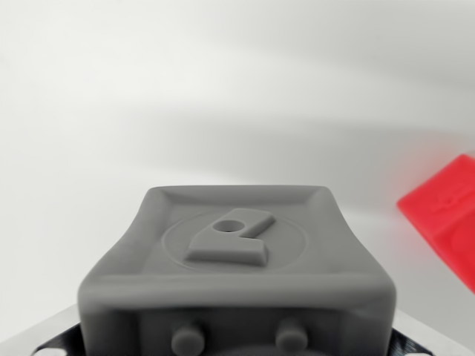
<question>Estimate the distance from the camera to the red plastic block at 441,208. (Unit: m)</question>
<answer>Approximately 0.223 meters</answer>
